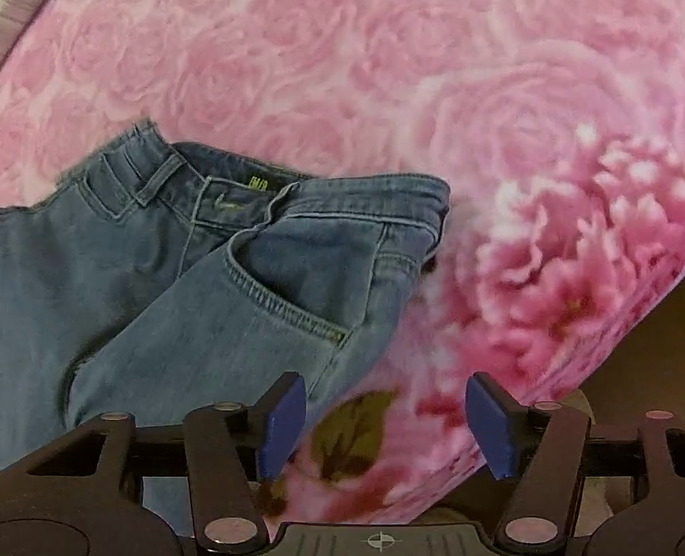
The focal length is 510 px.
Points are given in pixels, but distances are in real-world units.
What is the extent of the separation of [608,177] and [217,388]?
0.27 meters

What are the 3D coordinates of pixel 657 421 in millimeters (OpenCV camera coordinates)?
(57, 27, 79)

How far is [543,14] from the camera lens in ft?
1.07

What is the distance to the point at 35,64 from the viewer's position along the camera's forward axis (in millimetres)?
605

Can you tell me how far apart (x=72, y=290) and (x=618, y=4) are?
469 mm

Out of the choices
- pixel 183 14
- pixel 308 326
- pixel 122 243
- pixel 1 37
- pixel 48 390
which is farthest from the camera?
pixel 1 37

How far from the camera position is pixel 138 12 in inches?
20.57

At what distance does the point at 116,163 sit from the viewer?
16.63 inches

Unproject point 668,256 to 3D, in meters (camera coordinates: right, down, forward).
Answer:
(0.212, -0.013, 0.287)

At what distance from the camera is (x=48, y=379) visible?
0.34m

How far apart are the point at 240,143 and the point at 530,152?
0.776 feet

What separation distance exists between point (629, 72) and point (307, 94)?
9.82 inches

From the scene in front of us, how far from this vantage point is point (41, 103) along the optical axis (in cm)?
58.0

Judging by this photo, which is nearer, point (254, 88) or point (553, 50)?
point (553, 50)

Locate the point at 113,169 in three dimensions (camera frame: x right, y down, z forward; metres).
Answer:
(-0.208, -0.096, 0.424)

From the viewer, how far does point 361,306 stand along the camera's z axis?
295 mm

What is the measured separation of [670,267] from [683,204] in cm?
4.8

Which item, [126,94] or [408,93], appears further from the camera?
[126,94]

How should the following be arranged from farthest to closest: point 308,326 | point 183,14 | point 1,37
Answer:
point 1,37, point 183,14, point 308,326

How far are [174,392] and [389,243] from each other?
153 millimetres

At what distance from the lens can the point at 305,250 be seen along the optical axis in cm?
31.0

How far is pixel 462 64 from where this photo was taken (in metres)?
0.35
